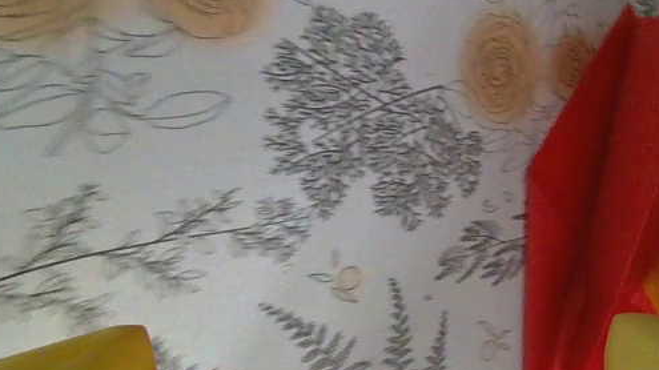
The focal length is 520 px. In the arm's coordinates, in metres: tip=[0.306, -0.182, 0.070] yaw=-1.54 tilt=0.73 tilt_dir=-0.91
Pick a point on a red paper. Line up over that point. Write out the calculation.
Red paper: pixel (621, 190)
Where the gripper would land: (258, 276)
Error right in the image ~ 0.145 m
Error up in the image ~ 0.013 m
Image right, in the arm's axes = (cos(yaw), sin(yaw)) = (cos(-1.54), sin(-1.54)) = (0.031, -1.000)
Image up, in the arm's axes = (-sin(yaw), cos(yaw)) = (1.000, 0.031)
Move = error right * image right + error up * image up = 0.145 * (0.031, -1.000) + 0.013 * (1.000, 0.031) = (0.017, -0.145) m
Target = tip + move = (0.306, -0.182) + (0.017, -0.145) = (0.323, -0.327) m
Length of the move = sqrt(0.017**2 + (-0.145)**2) = 0.146 m
Lined up before moving (within 0.02 m)? 0.146 >= 0.02, so no
